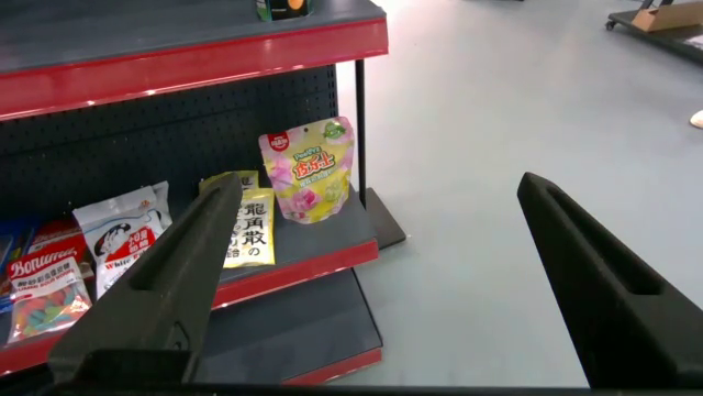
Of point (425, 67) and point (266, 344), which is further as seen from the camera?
point (425, 67)

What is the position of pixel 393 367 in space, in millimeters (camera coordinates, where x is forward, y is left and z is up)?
(1046, -118, -486)

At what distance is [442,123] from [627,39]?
1709 mm

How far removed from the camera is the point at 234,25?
1.299ft

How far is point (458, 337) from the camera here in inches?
43.73

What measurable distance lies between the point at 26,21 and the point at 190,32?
235 mm

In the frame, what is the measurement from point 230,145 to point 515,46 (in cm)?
218.0

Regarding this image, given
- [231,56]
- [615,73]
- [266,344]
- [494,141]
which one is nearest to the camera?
[231,56]

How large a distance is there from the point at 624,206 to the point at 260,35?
1.684 meters

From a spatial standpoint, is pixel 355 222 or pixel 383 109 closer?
pixel 355 222

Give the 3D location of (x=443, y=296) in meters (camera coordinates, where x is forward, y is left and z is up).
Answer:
(1.199, -0.298, -0.321)

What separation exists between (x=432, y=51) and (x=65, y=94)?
86.27 inches

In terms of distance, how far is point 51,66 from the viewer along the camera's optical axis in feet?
1.108

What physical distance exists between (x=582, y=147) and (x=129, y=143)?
1861mm

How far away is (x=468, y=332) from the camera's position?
111.9 centimetres

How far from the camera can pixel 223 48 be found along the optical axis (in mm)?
375

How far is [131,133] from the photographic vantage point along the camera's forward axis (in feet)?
2.360

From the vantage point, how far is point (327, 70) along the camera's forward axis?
2.547ft

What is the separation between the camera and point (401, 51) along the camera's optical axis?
2222 mm

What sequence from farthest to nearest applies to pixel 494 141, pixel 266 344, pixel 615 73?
pixel 615 73, pixel 494 141, pixel 266 344

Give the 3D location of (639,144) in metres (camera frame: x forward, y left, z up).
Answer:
(1.772, -1.400, 0.268)

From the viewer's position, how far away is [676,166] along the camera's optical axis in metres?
1.682
